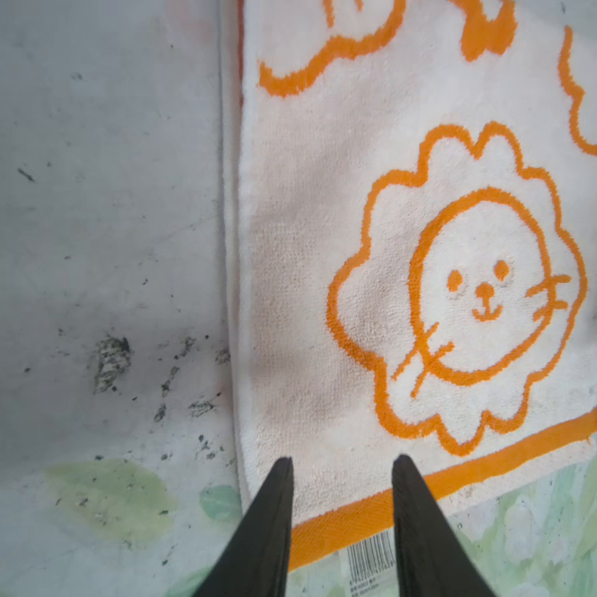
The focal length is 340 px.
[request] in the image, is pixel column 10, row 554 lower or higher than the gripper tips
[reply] lower
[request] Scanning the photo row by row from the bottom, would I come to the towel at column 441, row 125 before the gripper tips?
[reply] no
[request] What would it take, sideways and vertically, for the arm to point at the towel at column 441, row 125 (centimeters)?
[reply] 4.8 centimeters to the right, 8.1 centimeters up
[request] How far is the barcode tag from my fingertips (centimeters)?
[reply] ~10.5 centimeters
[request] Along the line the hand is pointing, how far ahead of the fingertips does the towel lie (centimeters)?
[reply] ~11.1 centimeters
